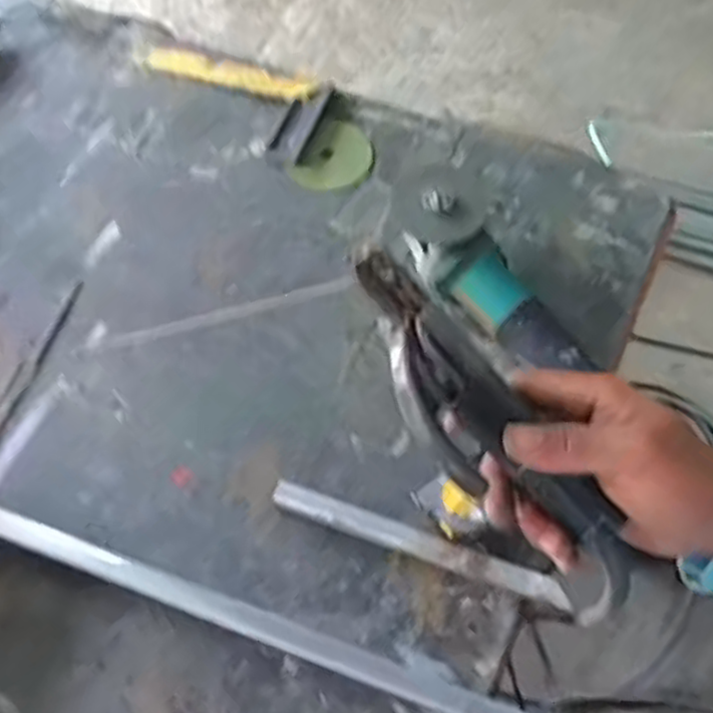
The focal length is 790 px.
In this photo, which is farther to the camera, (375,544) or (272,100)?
(272,100)

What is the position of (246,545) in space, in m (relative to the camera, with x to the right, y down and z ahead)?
(-0.100, 0.171, 0.716)

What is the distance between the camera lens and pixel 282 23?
215.2cm

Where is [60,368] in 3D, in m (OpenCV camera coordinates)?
(-0.301, 0.012, 0.804)

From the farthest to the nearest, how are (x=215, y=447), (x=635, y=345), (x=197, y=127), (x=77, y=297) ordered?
(x=635, y=345) → (x=197, y=127) → (x=77, y=297) → (x=215, y=447)

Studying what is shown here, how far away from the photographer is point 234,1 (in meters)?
2.18

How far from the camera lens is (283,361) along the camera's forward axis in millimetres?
800

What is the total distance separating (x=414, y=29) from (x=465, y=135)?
4.511 feet

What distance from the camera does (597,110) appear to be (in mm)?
2028

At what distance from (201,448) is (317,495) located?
129 millimetres

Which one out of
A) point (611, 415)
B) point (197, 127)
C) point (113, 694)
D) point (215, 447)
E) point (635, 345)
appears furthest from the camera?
point (635, 345)

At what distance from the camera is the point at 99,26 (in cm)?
102.8

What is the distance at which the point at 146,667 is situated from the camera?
669mm

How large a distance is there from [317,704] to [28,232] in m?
0.58

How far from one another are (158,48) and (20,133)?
0.660 ft

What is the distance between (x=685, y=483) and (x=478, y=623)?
0.36 m

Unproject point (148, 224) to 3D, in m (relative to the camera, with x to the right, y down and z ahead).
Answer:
(-0.232, -0.148, 0.883)

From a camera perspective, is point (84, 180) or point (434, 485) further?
point (84, 180)

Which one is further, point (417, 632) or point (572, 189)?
point (572, 189)

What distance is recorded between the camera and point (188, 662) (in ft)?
2.19

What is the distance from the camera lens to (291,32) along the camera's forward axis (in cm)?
212.5

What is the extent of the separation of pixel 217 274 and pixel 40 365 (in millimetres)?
203

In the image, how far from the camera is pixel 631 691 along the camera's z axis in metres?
1.29
